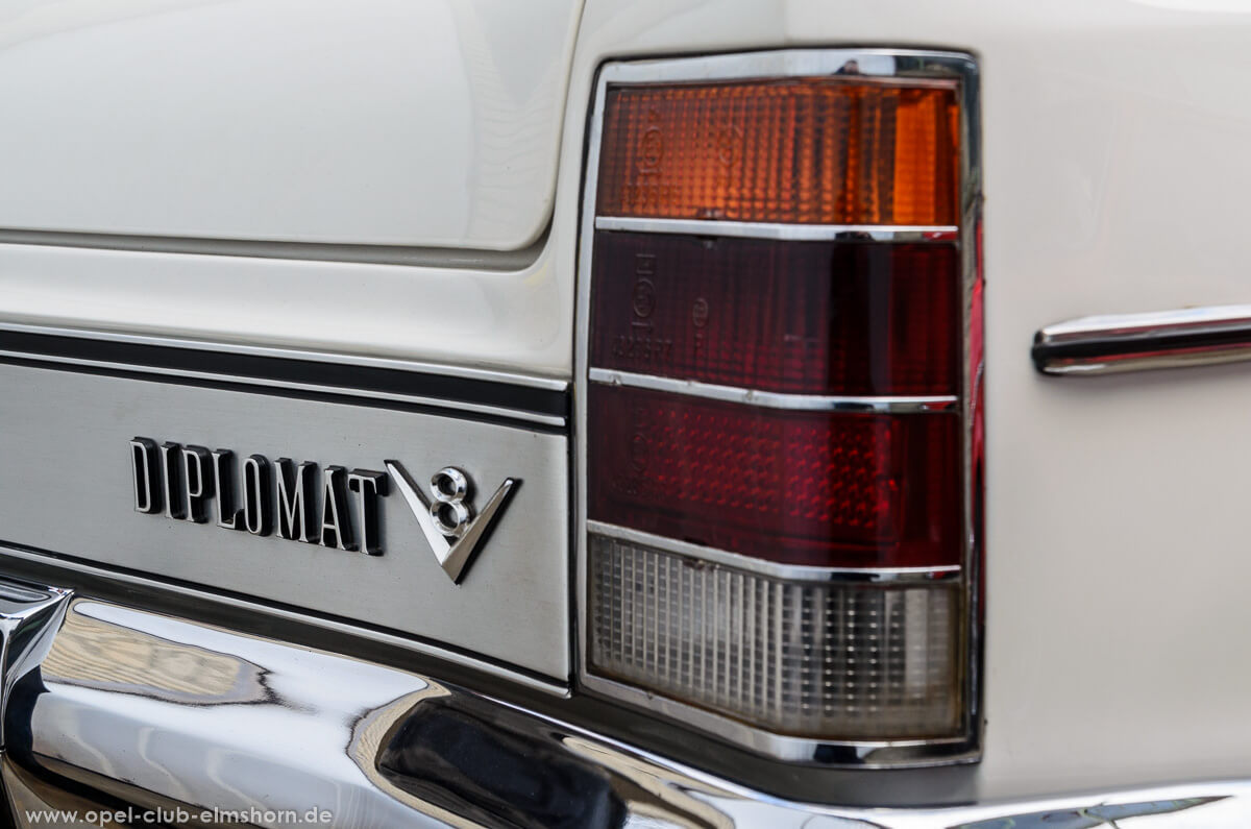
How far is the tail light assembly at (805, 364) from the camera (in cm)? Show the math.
Endpoints: (783, 49), (783, 760)
Real size ~ 26.2 cm
Size in the image = 760 - 49 = 711 px
Focal length ~ 3650 px
Depth = focal length * real size / size in the image = 3650 * 26.2 / 711 = 134.5 cm
